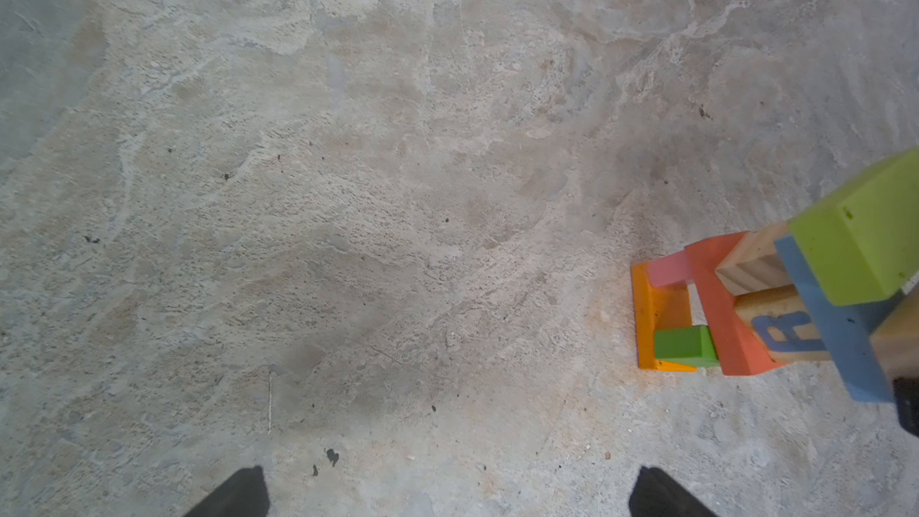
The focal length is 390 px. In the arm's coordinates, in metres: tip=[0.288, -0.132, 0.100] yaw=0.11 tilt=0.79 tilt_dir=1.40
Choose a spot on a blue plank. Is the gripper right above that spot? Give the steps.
Blue plank: pixel (837, 339)
Spot straight below the gripper: (390, 439)
Gap right in the picture: about 0.145 m
Gap up in the picture: about 0.035 m
Picture right, in the arm's axes = (cos(yaw), sin(yaw)) = (cos(0.11), sin(0.11)) = (0.994, 0.110)
Picture up, in the arm's axes = (-sin(yaw), cos(yaw)) = (-0.110, 0.994)
Move = gap right * picture right + gap up * picture up = 0.145 * (0.994, 0.110) + 0.035 * (-0.110, 0.994) = (0.140, 0.051) m
Target = tip + move = (0.288, -0.132) + (0.140, 0.051) = (0.428, -0.081) m
Length of the move = sqrt(0.140^2 + 0.051^2) = 0.149 m
Lined up (within 0.02 m)? 0.149 >= 0.02, so no
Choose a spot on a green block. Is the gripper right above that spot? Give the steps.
Green block: pixel (685, 344)
Spot straight below the gripper: (390, 439)
Gap right in the picture: about 0.140 m
Gap up in the picture: about 0.039 m
Picture right, in the arm's axes = (cos(yaw), sin(yaw)) = (cos(0.11), sin(0.11)) = (0.994, 0.110)
Picture up, in the arm's axes = (-sin(yaw), cos(yaw)) = (-0.110, 0.994)
Move = gap right * picture right + gap up * picture up = 0.140 * (0.994, 0.110) + 0.039 * (-0.110, 0.994) = (0.135, 0.054) m
Target = tip + move = (0.288, -0.132) + (0.135, 0.054) = (0.423, -0.078) m
Length of the move = sqrt(0.135^2 + 0.054^2) = 0.145 m
Lined up (within 0.02 m)? 0.145 >= 0.02, so no
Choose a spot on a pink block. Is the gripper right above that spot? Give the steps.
Pink block: pixel (669, 269)
Spot straight below the gripper: (390, 439)
Gap right in the picture: about 0.143 m
Gap up in the picture: about 0.077 m
Picture right, in the arm's axes = (cos(yaw), sin(yaw)) = (cos(0.11), sin(0.11)) = (0.994, 0.110)
Picture up, in the arm's axes = (-sin(yaw), cos(yaw)) = (-0.110, 0.994)
Move = gap right * picture right + gap up * picture up = 0.143 * (0.994, 0.110) + 0.077 * (-0.110, 0.994) = (0.134, 0.092) m
Target = tip + move = (0.288, -0.132) + (0.134, 0.092) = (0.422, -0.040) m
Length of the move = sqrt(0.134^2 + 0.092^2) = 0.163 m
Lined up (within 0.02 m)? 0.163 >= 0.02, so no
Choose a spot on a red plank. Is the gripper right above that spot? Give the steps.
Red plank: pixel (721, 308)
Spot straight below the gripper: (390, 439)
Gap right in the picture: about 0.143 m
Gap up in the picture: about 0.053 m
Picture right, in the arm's axes = (cos(yaw), sin(yaw)) = (cos(0.11), sin(0.11)) = (0.994, 0.110)
Picture up, in the arm's axes = (-sin(yaw), cos(yaw)) = (-0.110, 0.994)
Move = gap right * picture right + gap up * picture up = 0.143 * (0.994, 0.110) + 0.053 * (-0.110, 0.994) = (0.136, 0.068) m
Target = tip + move = (0.288, -0.132) + (0.136, 0.068) = (0.424, -0.064) m
Length of the move = sqrt(0.136^2 + 0.068^2) = 0.152 m
Lined up (within 0.02 m)? 0.152 >= 0.02, so no
